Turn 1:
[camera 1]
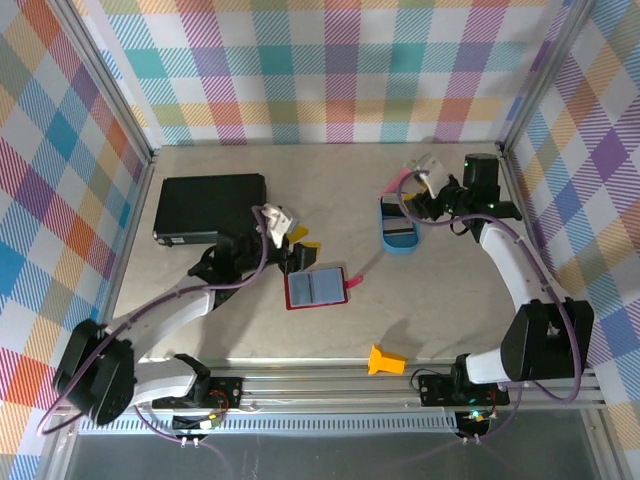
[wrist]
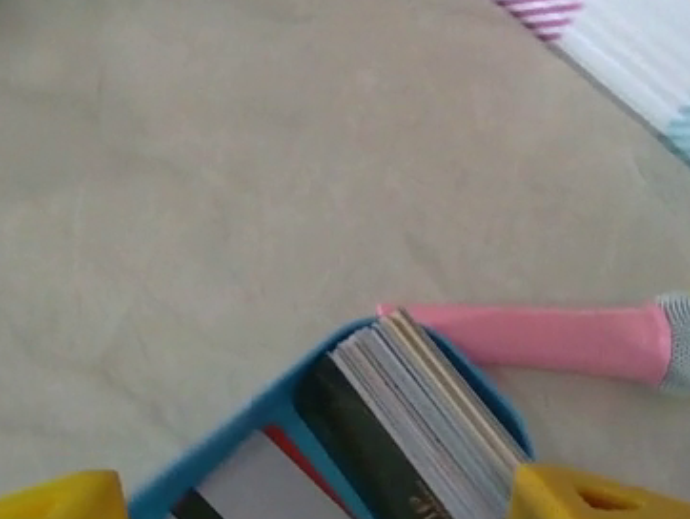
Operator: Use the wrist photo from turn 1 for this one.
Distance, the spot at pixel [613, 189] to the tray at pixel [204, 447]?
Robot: 28.5 centimeters
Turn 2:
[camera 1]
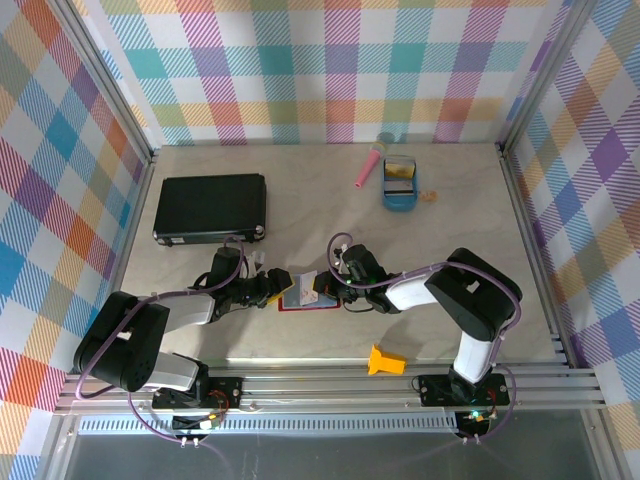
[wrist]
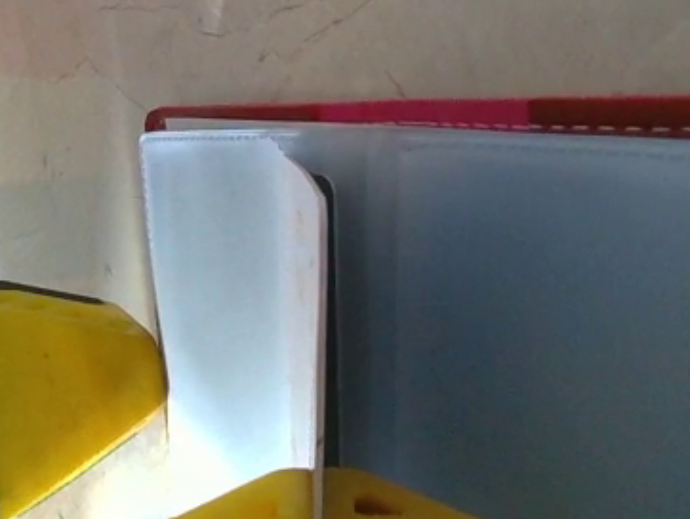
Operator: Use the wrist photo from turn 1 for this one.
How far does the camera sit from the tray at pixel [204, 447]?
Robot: 28.5 centimeters
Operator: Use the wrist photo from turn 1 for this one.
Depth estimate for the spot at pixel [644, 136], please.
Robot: 47.1 centimeters
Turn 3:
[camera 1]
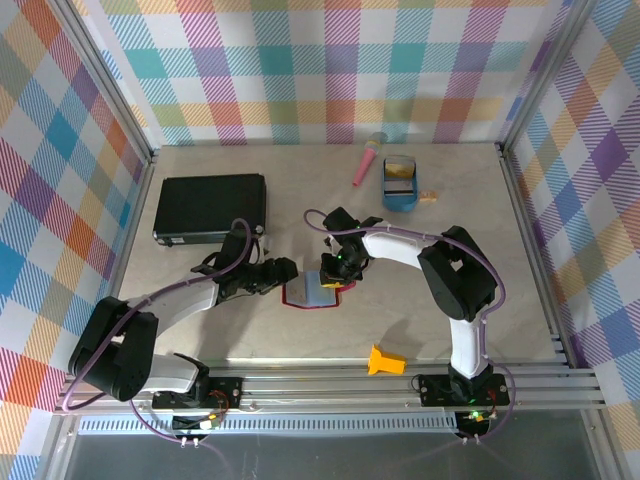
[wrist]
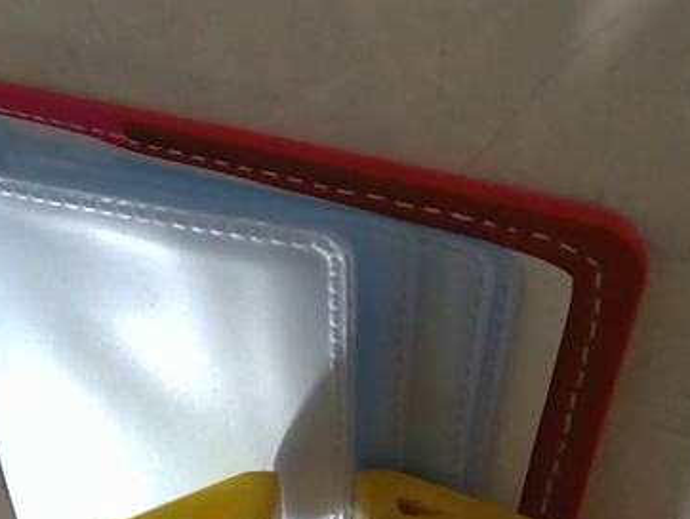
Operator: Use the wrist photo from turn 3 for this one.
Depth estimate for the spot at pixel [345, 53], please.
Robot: 7.3 centimeters
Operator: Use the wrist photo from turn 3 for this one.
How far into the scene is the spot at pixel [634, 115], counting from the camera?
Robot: 6.6 centimeters
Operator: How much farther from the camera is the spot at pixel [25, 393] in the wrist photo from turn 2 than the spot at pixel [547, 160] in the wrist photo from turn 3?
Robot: 10.0 centimeters
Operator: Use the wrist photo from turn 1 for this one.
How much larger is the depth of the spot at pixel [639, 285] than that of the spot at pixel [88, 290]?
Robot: 7.9 centimeters
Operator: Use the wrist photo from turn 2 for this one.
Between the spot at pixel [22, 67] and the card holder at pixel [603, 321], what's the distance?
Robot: 23.4 centimeters
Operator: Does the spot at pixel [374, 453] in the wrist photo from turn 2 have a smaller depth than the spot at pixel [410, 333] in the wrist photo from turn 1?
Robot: yep
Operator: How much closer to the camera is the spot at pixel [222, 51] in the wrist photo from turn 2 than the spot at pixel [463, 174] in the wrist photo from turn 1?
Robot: 27.4 centimeters
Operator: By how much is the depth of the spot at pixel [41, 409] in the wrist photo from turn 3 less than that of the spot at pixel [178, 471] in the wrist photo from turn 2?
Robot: 6.8 centimeters
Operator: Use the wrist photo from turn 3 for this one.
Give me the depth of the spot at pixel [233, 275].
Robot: 7.8 centimeters
